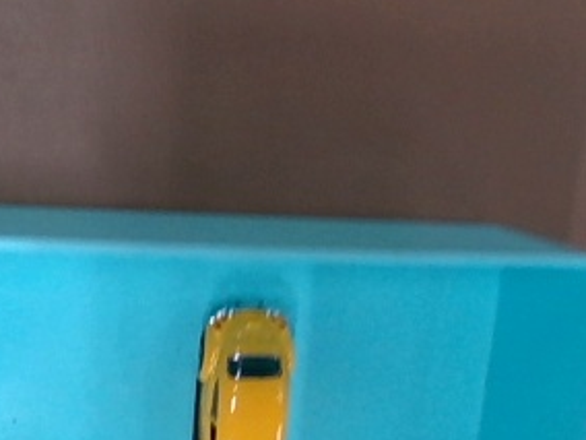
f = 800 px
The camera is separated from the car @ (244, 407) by 37.2 centimetres.
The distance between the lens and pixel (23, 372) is 37.9 centimetres.
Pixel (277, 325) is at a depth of 38.3 centimetres.
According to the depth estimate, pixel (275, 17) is 37.5 centimetres from the camera.
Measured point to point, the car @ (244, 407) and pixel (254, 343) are 3.0 centimetres apart.
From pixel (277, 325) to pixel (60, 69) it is 15.5 centimetres.
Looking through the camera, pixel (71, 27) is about 35.4 centimetres away.
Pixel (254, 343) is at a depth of 37.4 centimetres.
